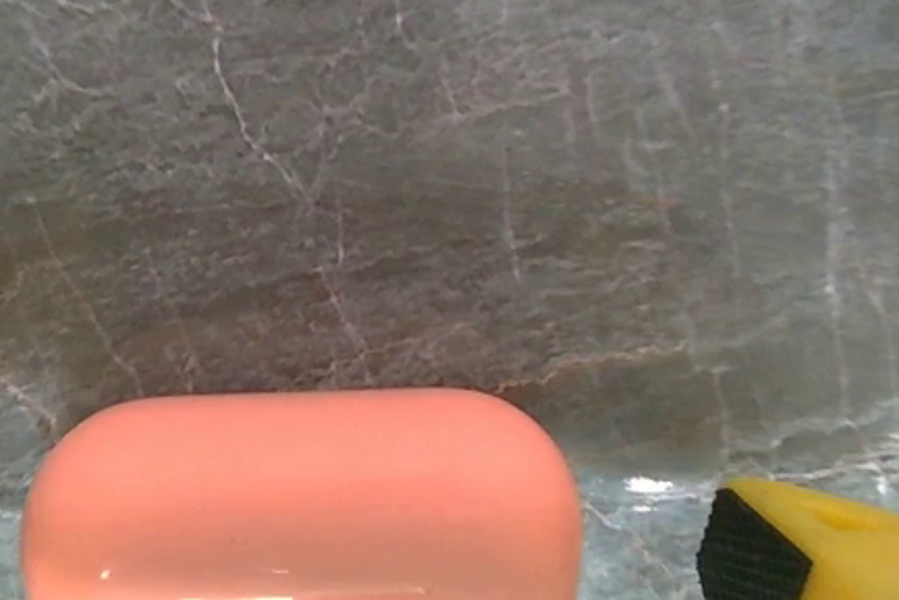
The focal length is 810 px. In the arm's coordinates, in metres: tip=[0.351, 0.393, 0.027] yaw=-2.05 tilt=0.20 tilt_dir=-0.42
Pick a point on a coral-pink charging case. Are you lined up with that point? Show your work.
Coral-pink charging case: at (291, 553)
Spot straight below the gripper: (341, 514)
Error right in the image ~ -0.005 m
Error up in the image ~ 0.004 m
Image right, in the arm's axes = (cos(yaw), sin(yaw)) = (cos(-2.05), sin(-2.05)) = (-0.461, -0.887)
Image up, in the arm's axes = (-sin(yaw), cos(yaw)) = (0.887, -0.461)
Move = error right * image right + error up * image up = -0.005 * (-0.461, -0.887) + 0.004 * (0.887, -0.461) = (0.006, 0.003) m
Goal = tip + move = (0.351, 0.393) + (0.006, 0.003) = (0.357, 0.396) m
Length of the move = sqrt(0.006**2 + 0.003**2) = 0.007 m
Lined up (within 0.02 m)? 0.007 < 0.02, so yes
